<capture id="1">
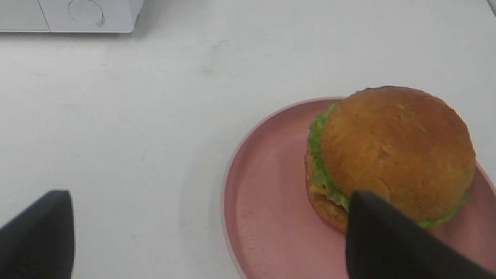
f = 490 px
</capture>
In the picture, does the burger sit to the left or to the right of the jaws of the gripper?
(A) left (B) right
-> (B)
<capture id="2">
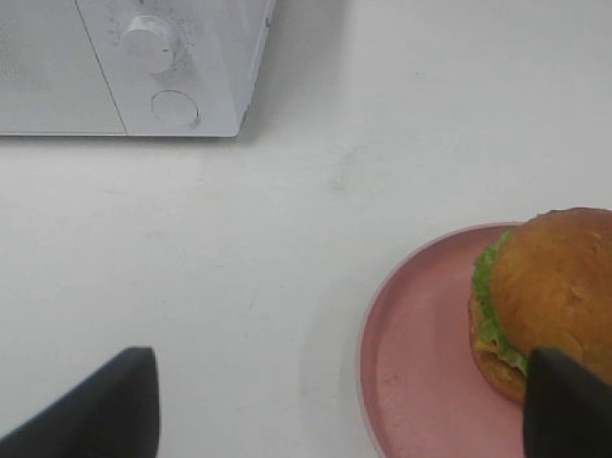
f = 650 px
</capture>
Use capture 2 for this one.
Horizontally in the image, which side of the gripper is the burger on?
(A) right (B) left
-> (A)
